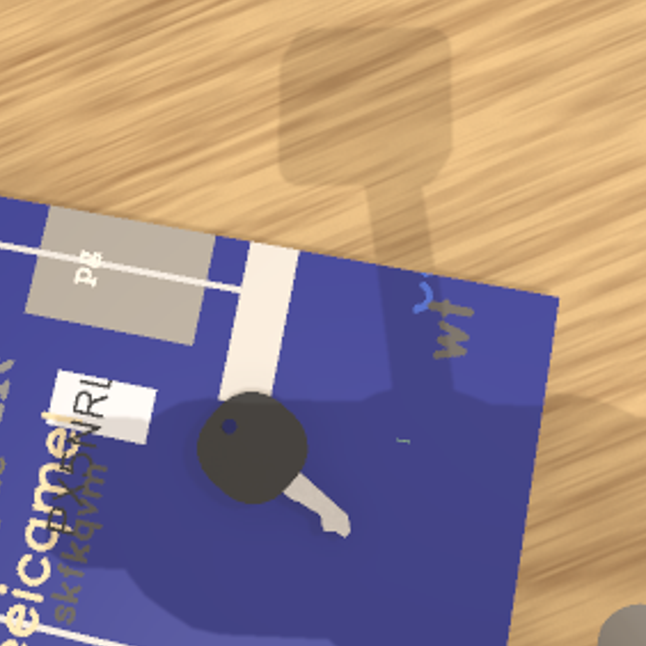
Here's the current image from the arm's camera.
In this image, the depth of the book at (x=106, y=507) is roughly 20.5 cm.
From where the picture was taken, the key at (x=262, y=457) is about 20.5 cm away.
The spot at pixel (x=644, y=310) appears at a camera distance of 22.6 cm.
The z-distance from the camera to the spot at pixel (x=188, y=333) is 21.2 cm.
